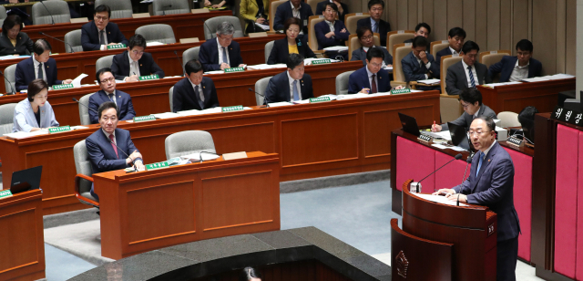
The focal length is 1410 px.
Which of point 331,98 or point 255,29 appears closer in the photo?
point 331,98

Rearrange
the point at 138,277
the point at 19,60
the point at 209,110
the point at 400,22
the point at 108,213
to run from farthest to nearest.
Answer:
the point at 400,22, the point at 19,60, the point at 209,110, the point at 108,213, the point at 138,277

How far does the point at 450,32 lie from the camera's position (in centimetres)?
1664

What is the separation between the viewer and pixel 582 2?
38.1 ft

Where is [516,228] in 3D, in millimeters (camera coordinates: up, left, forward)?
(-459, -1177, 7355)

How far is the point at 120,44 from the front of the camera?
16.2 meters

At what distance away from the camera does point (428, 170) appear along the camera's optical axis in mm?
10797

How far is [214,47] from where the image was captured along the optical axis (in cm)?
1574

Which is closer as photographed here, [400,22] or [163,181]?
[163,181]

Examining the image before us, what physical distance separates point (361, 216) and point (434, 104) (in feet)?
8.29

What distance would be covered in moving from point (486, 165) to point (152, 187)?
2890 mm

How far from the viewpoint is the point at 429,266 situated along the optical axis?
23.2ft

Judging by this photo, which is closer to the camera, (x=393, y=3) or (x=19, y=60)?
(x=19, y=60)

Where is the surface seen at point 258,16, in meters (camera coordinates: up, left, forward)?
(1.85, 0.50, 21.11)

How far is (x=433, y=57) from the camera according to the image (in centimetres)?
1653

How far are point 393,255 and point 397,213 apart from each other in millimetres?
4068

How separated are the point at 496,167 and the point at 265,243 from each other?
2273 millimetres

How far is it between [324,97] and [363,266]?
491cm

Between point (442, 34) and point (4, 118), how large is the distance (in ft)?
25.5

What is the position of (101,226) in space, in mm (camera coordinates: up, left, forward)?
(-595, 1313, 9742)

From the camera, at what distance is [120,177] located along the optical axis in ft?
30.3

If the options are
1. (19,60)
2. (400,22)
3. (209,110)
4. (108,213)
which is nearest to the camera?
(108,213)

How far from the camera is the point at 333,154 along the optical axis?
13.2 meters
